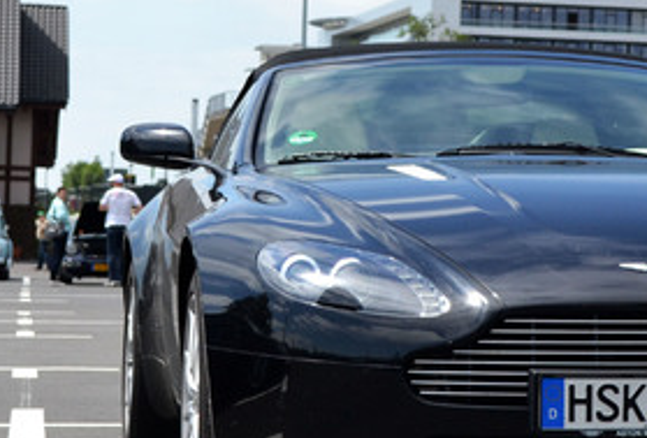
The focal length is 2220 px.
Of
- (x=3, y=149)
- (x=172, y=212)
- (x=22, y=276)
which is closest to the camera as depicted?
(x=172, y=212)

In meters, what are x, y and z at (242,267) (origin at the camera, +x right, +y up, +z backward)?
(-0.20, -0.12, -5.42)

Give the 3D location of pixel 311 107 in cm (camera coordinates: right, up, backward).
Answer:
(-4, 34, -670)

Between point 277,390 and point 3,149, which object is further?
point 3,149

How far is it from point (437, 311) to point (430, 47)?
2.27 meters

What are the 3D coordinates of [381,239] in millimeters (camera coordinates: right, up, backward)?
(138, -50, -5272)

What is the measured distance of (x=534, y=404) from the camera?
5015mm

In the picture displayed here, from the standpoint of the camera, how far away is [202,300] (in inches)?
217

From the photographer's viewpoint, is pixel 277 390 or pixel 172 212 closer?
pixel 277 390

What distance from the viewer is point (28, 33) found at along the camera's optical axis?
2774 inches

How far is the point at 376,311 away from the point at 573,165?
1.13 metres

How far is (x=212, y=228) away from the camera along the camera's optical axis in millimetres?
5762

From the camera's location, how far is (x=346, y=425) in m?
5.10

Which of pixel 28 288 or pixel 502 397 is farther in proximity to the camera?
pixel 28 288

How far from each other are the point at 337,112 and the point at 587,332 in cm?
176

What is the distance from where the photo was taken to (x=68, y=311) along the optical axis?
2284 cm

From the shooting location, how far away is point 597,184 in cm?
568

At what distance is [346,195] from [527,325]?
30.7 inches

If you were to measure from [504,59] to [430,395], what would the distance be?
2167 millimetres

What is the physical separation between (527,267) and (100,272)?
1223 inches

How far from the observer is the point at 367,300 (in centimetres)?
512

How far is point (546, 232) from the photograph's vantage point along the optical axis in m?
5.27

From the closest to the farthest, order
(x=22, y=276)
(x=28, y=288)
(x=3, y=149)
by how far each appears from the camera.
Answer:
(x=28, y=288)
(x=22, y=276)
(x=3, y=149)
